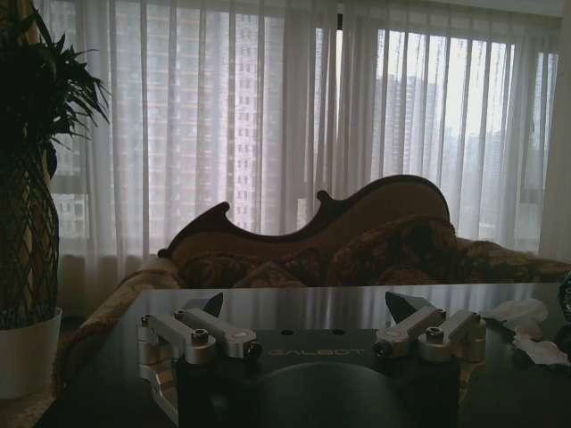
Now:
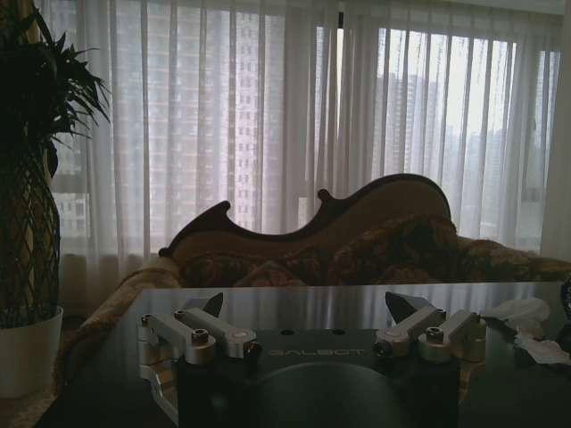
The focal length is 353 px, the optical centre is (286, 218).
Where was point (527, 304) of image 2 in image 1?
[526, 305]
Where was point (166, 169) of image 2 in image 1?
[165, 170]
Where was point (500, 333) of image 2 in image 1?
[498, 334]
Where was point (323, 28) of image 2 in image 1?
[322, 30]
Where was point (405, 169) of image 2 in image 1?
[404, 171]
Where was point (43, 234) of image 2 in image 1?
[42, 235]
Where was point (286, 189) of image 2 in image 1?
[286, 190]
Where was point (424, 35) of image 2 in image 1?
[423, 36]
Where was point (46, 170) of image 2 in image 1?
[45, 171]
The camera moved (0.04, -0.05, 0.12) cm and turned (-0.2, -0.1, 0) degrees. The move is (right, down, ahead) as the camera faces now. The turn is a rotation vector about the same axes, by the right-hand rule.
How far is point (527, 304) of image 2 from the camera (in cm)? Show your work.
In image 1: (526, 305)
Lens distortion: small
Without the rotation = (526, 305) rotated by (0.2, 0.1, 0) degrees = (527, 304)
Parallax in x = 527 − 527 = 0 px, too small to triangulate
Depth ≈ 57.7 cm
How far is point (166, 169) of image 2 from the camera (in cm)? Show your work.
In image 1: (165, 170)
Lens distortion: small
Without the rotation = (165, 170) rotated by (0.2, 0.1, 0) degrees = (166, 169)
Parallax in x = 166 − 166 = 0 px, too small to triangulate
Depth ≈ 237.8 cm
